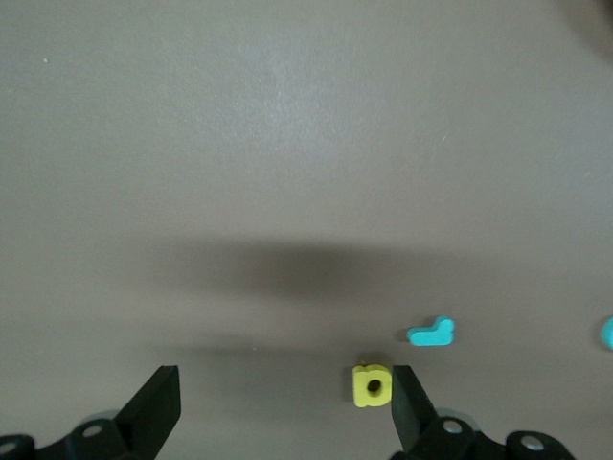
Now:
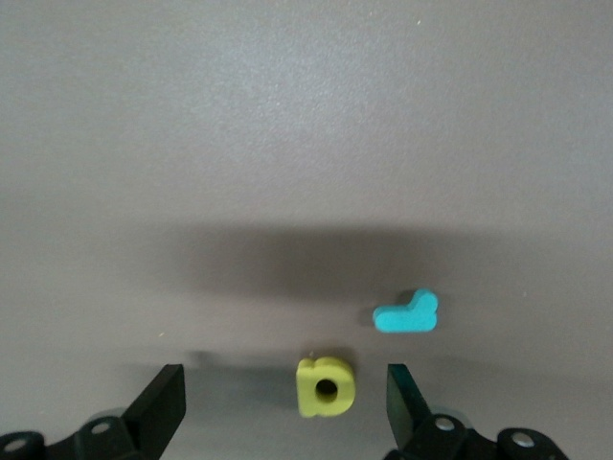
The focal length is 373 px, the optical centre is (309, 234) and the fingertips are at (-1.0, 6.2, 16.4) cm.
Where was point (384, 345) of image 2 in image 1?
[414, 355]
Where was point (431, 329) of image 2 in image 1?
[449, 343]
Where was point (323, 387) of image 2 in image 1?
[372, 385]
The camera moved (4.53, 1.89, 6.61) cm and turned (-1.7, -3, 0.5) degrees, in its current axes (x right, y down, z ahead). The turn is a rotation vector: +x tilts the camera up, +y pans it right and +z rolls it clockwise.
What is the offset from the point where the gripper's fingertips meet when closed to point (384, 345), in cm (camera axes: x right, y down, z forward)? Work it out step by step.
Match in image 1: (414, 355)
Lens distortion: small
Without the rotation = (414, 355) rotated by (1.7, 3, -0.5) degrees = (435, 344)
Disparity in x = 435 - 384 = 51 px
Pixels from centre = 435 - 309 = 126 px
Depth = (focal length · move right - pixels from centre · move ahead) / disparity = (373 · 4.53 - 126 · 6.61) / 51 = (1689.69 - 832.86) / 51 = 856.83 / 51 = 16.8 cm
Right of the camera = (x - centre x) · depth / focal length = (384 - 309) · 16.8 / 373 = 3.4 cm
Down from the camera = (y - centre y) · depth / focal length = (345 - 234) · 16.8 / 373 = 5.0 cm
Offset = (right, down, depth) - fingertips = (3.4, 5.0, 16.8) - (-1.0, 6.2, 16.4) = (4.4, -1.2, 0.4) cm
Between the fingers? maybe
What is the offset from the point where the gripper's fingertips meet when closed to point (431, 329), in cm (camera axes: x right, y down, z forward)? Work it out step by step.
Match in image 1: (449, 343)
Lens distortion: small
Without the rotation = (449, 343) rotated by (1.7, 3, -0.5) degrees = (471, 332)
Disparity in x = 471 - 431 = 40 px
Pixels from centre = 471 - 309 = 162 px
Depth = (focal length · move right - pixels from centre · move ahead) / disparity = (373 · 4.53 - 162 · 6.61) / 40 = (1689.69 - 1070.82) / 40 = 618.87 / 40 = 15.5 cm
Right of the camera = (x - centre x) · depth / focal length = (431 - 309) · 15.5 / 373 = 5.1 cm
Down from the camera = (y - centre y) · depth / focal length = (329 - 234) · 15.5 / 373 = 3.9 cm
Offset = (right, down, depth) - fingertips = (5.1, 3.9, 15.5) - (-1.0, 6.2, 16.4) = (6.1, -2.3, -0.9) cm
Between the fingers? no
